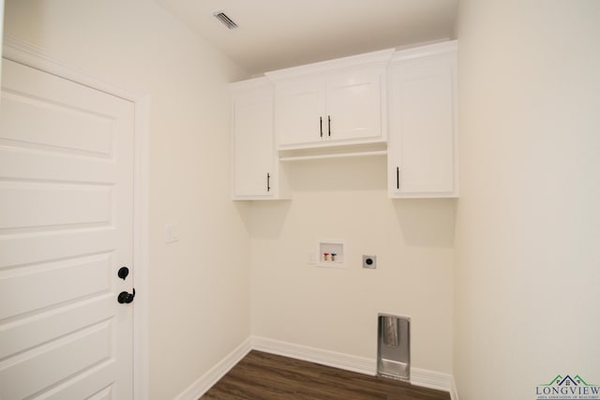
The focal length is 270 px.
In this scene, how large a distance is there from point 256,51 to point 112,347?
253 centimetres

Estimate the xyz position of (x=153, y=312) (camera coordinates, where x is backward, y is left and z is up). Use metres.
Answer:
(-1.80, 0.99, -0.76)

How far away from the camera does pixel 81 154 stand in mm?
1426

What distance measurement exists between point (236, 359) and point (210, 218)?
1.44 meters

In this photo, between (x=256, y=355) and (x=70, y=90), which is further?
(x=256, y=355)

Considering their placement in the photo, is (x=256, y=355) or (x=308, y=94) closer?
(x=308, y=94)

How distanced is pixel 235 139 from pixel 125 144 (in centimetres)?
108

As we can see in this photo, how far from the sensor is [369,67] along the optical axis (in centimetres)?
208

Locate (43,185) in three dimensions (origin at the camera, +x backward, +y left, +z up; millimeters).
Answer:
(-1272, 1222, 67)

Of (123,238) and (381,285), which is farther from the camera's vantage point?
(381,285)

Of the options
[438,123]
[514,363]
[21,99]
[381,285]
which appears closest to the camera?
[514,363]

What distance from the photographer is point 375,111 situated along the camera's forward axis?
2076mm

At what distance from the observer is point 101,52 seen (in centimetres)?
150

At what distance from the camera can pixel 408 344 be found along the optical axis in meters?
2.36

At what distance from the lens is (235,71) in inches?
106

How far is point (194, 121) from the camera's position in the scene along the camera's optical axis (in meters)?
2.18

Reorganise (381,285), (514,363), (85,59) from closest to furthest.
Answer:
(514,363)
(85,59)
(381,285)

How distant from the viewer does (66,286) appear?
1.36m

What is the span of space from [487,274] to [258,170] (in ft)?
6.22

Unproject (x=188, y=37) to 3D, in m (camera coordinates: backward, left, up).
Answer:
(-2.11, 0.88, 1.29)

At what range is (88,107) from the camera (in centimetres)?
146

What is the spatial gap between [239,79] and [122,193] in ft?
5.58

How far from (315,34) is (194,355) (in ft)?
9.21
